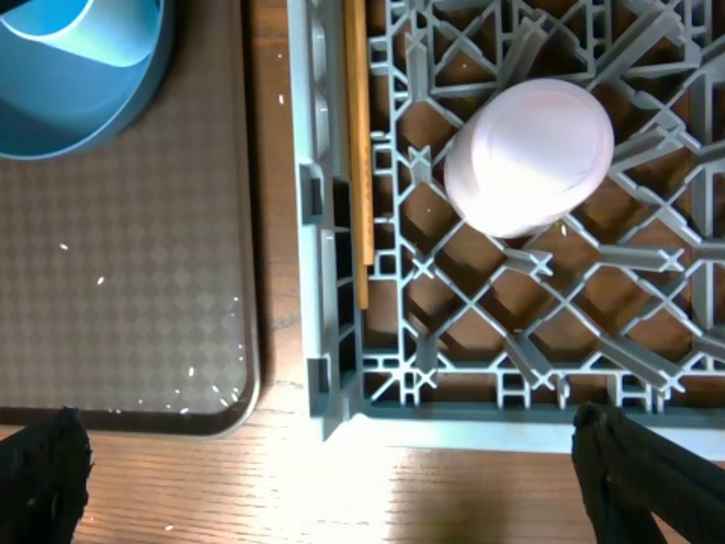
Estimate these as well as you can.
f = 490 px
Quick one: depth of point <538, 275>? Answer: Approximately 313 millimetres.
What's the range from the camera to point <410, 76>? Answer: Approximately 304 millimetres.
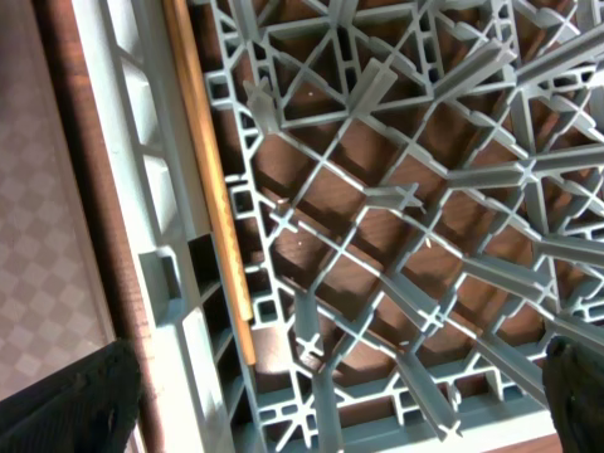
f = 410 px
Quick one: depth of point <522, 425>? Answer: Approximately 242 millimetres.
What's the range from the camera to point <78, 383>? Answer: Approximately 77 millimetres.
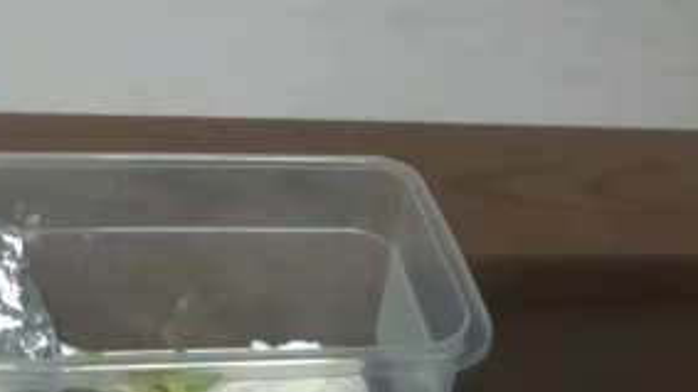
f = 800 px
Quick one: depth of point <578, 316>? Answer: Approximately 421 millimetres.
What's the range from the camera to point <607, 18>? Answer: Approximately 619 millimetres.
